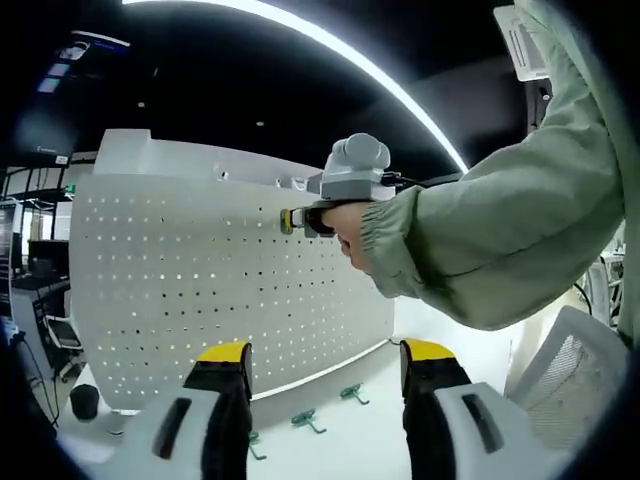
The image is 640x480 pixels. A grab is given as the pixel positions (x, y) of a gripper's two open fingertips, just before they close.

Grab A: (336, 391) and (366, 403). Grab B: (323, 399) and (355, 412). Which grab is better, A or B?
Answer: A

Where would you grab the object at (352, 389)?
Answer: [[330, 397], [369, 389]]

